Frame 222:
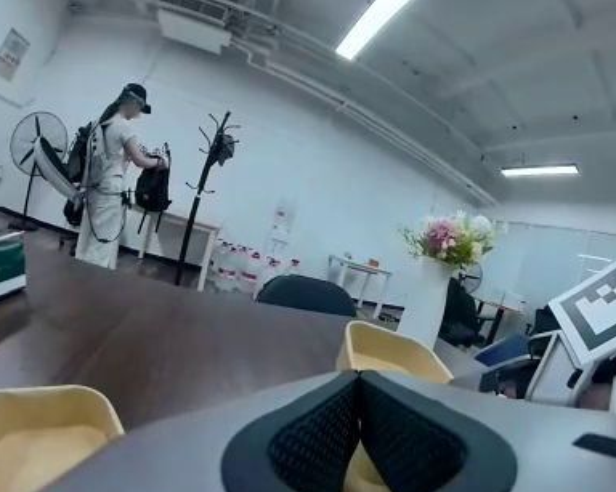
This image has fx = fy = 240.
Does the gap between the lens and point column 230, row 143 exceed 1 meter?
yes

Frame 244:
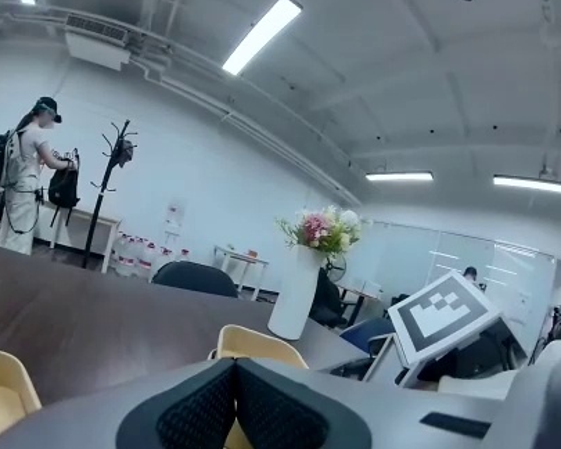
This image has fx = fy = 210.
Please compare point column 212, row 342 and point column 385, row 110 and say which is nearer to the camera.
point column 212, row 342

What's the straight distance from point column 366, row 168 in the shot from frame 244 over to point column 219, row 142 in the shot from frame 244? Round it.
3.4 meters

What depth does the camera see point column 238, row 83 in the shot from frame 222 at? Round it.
2.9 meters

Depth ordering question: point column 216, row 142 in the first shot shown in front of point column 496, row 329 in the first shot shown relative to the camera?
yes

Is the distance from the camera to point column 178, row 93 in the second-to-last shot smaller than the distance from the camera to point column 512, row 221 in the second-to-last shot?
yes

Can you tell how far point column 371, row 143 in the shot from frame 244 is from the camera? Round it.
4.3 meters

